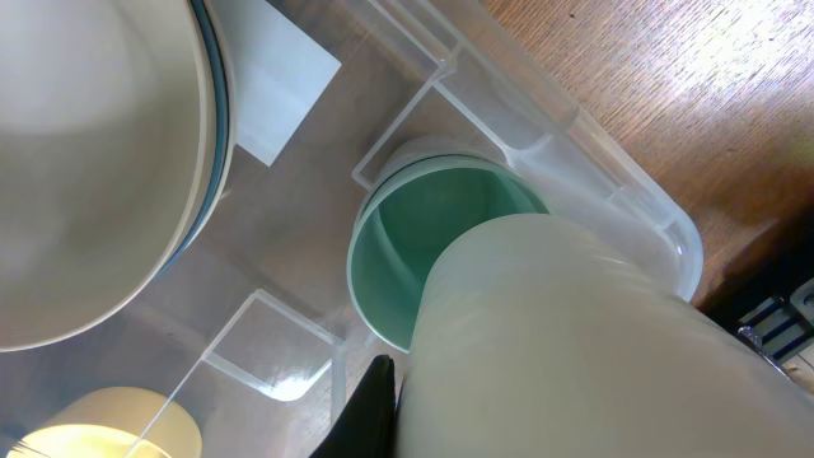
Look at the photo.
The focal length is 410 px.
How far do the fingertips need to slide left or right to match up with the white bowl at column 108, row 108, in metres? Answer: left: 0.150
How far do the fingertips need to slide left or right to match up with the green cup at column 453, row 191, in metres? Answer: right: 0.026
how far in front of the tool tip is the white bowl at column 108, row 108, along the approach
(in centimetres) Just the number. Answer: 13.9
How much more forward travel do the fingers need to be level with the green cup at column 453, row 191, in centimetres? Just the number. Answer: 15.2
